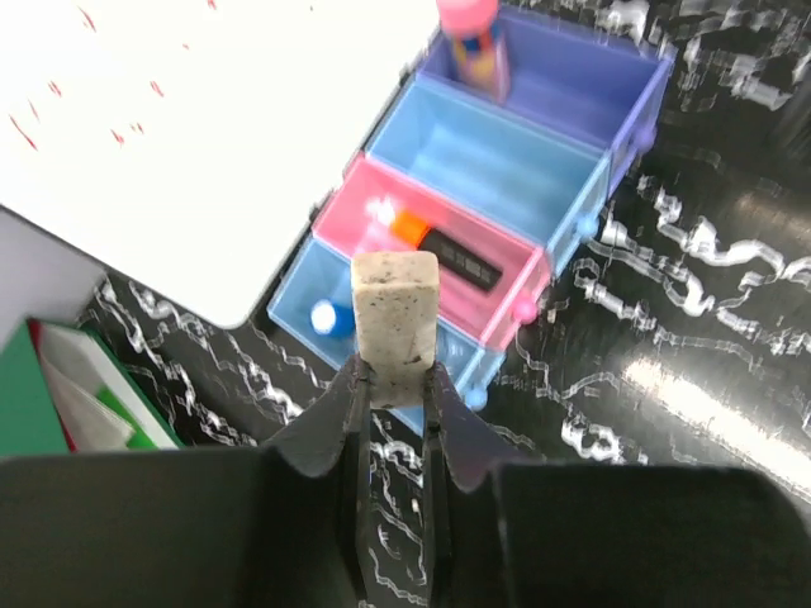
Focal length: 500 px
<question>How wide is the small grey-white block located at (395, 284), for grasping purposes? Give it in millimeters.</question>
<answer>19 millimeters</answer>
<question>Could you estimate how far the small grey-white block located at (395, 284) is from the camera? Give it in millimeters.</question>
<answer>110 millimeters</answer>
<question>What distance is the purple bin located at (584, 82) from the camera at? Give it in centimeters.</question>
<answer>39.0 centimeters</answer>
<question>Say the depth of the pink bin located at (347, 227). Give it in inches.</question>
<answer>16.8 inches</answer>
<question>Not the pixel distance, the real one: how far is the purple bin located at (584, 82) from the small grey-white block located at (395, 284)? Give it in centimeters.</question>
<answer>35.9 centimeters</answer>
